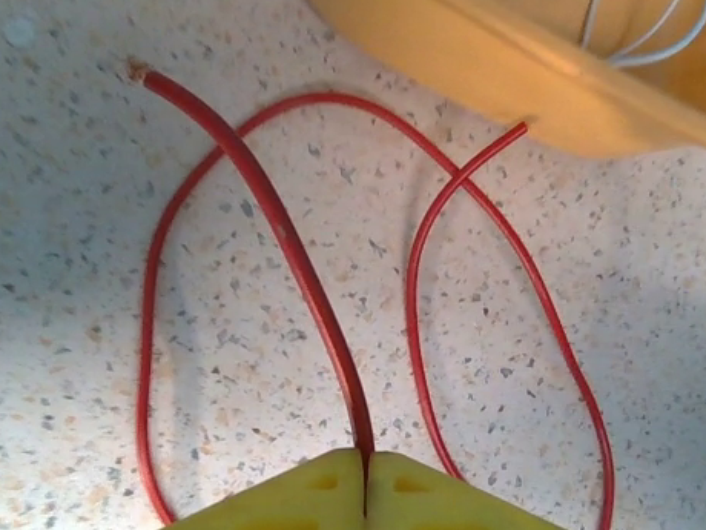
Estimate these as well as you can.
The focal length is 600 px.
<question>depth of the surface at (699, 103)
[cm] Just the number.</question>
<answer>18.8</answer>
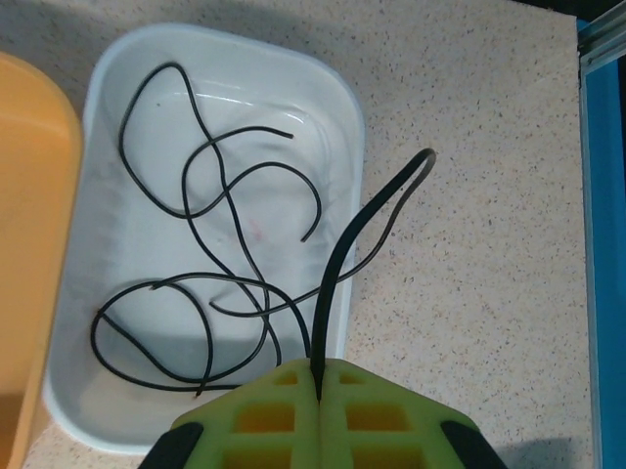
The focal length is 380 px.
<question>depth of the surface at (52, 303)
[cm] Just the number.</question>
<answer>19.1</answer>
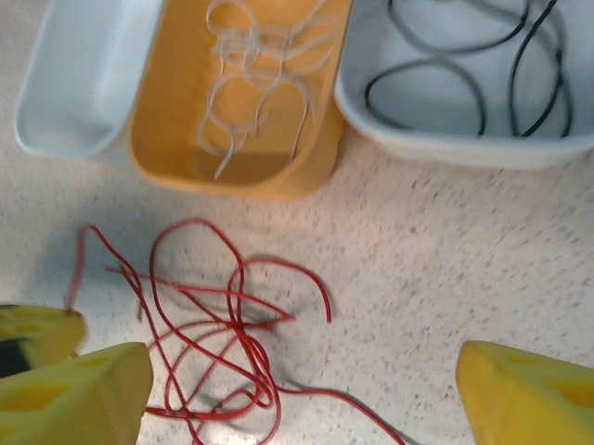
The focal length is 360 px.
<question>depth of the surface at (467, 322)
[cm] Just the number.</question>
<answer>22.2</answer>
